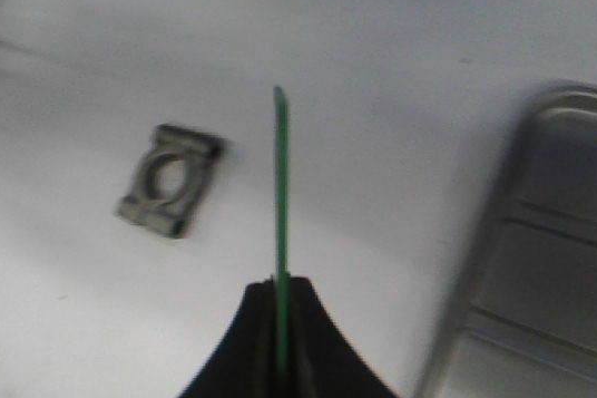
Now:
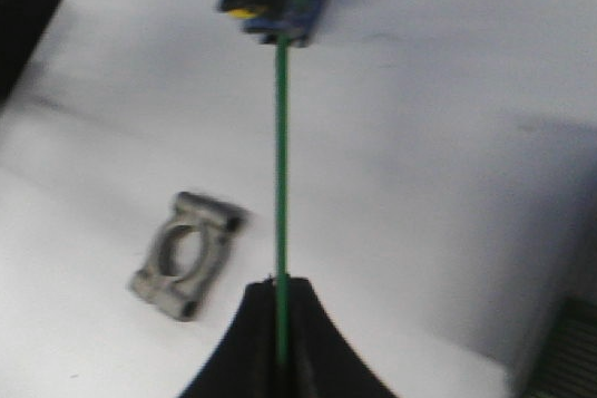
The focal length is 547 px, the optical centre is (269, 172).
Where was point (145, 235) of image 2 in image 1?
[125, 167]
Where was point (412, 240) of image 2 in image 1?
[375, 157]
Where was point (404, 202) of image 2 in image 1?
[367, 126]
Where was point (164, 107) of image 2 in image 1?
[133, 47]
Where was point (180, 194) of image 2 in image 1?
[161, 127]
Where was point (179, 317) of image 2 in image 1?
[170, 234]
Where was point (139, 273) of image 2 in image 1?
[126, 199]
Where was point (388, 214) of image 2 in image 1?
[353, 137]
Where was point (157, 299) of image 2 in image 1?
[147, 220]
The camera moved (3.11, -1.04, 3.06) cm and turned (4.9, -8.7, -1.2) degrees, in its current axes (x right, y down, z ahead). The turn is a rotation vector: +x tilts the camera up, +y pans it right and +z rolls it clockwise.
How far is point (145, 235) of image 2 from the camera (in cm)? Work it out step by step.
Same point in image 1: (125, 167)
Lens distortion: small
Without the rotation = (125, 167) rotated by (-4.9, 8.7, 1.2) degrees = (210, 211)
Shift in x = 210 - 145 = 65 px
Pixels from centre = 210 - 269 = -59 px
Depth = (focal length * move right - pixels from centre * move ahead) / shift = (547 * 3.11 - (-59) * 3.06) / 65 = (1701.17 - (-180.54)) / 65 = 1881.71 / 65 = 28.9 cm
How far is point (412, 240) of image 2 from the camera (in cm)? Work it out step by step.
Same point in image 1: (375, 157)
Lens distortion: small
Without the rotation = (375, 157) rotated by (-4.9, 8.7, 1.2) degrees = (465, 207)
Shift in x = 465 - 412 = 53 px
Pixels from centre = 465 - 269 = 196 px
Depth = (focal length * move right - pixels from centre * move ahead) / shift = (547 * 3.11 - 196 * 3.06) / 53 = (1701.17 - 599.76) / 53 = 1101.41 / 53 = 20.8 cm
